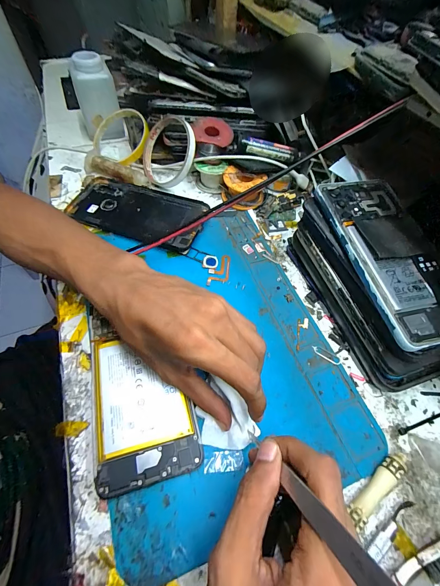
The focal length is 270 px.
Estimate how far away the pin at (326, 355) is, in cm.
23.9
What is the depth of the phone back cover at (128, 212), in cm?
32.3
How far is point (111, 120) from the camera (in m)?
0.360
